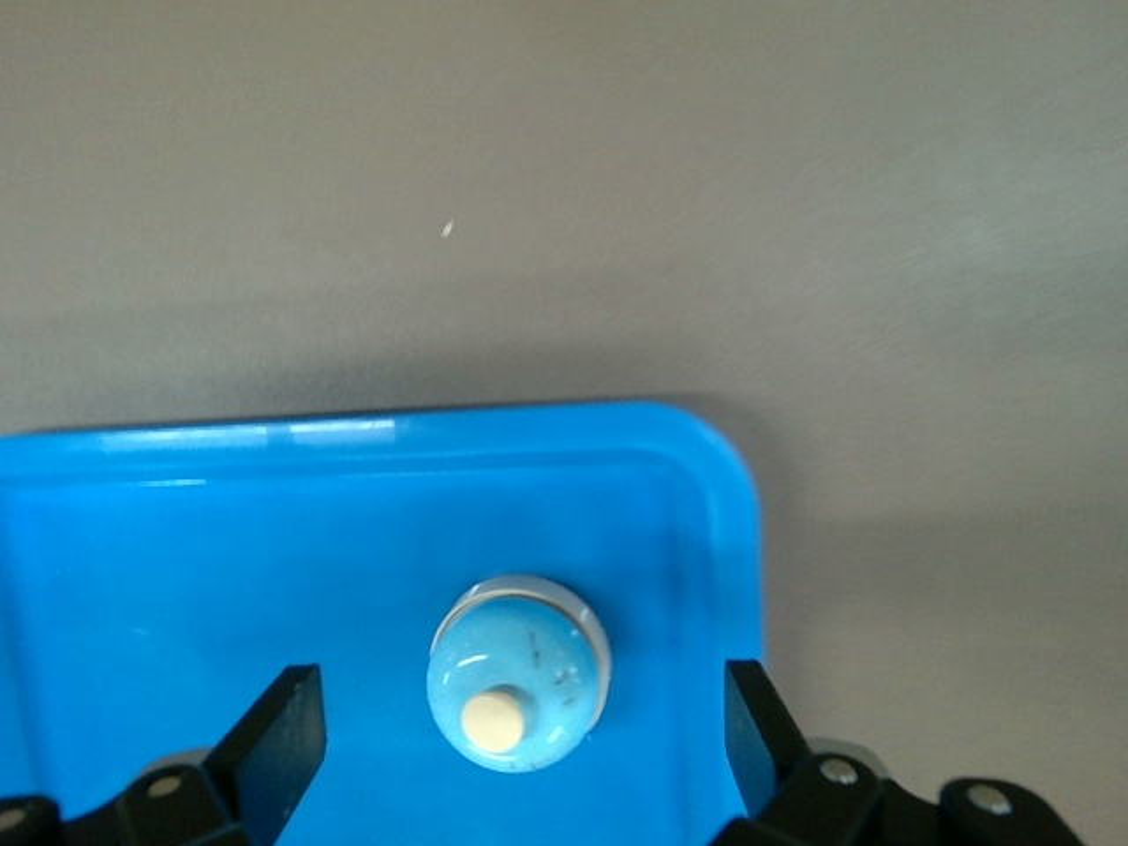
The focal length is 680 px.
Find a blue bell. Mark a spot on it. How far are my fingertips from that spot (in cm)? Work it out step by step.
Where the fingertips would meet: pixel (523, 674), depth ≈ 16.4 cm
Blue bell: pixel (520, 670), depth ≈ 21.4 cm
Forward = object depth - fingertip depth = 21.4 - 16.4 = 5.0 cm
Right of the fingertips ≈ -0.4 cm
Down from the fingertips ≈ 1.7 cm
Distance = √(forward² + right² + down²) = √(5.0² + (-0.4)² + 1.7²) = 5.3 cm
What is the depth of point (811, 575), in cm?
23.5
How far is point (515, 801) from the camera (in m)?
0.26
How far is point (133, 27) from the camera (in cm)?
24.5
